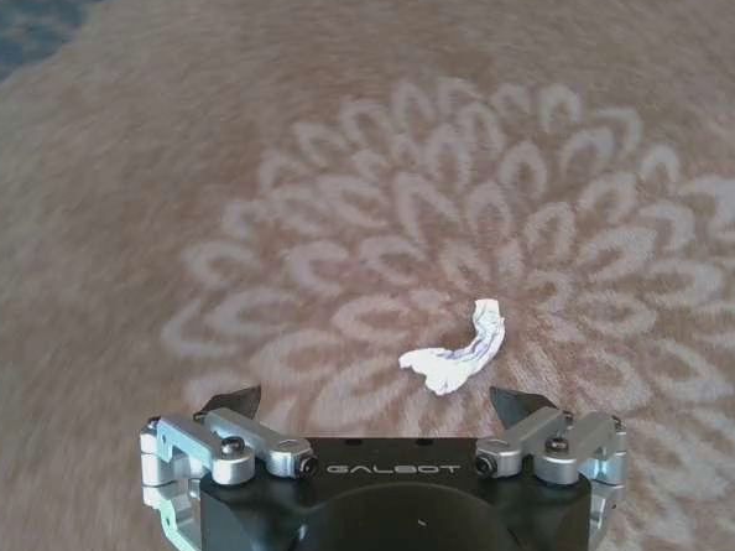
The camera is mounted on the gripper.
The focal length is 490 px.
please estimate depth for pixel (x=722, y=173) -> Approximately 0.402 m.
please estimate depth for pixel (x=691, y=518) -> Approximately 0.297 m.
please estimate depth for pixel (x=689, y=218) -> Approximately 0.384 m.
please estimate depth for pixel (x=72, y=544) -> Approximately 0.275 m.
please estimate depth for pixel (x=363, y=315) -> Approximately 0.342 m.
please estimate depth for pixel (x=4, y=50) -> Approximately 0.427 m.
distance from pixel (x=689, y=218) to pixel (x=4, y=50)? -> Approximately 0.602 m.
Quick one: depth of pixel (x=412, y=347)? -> Approximately 0.334 m.
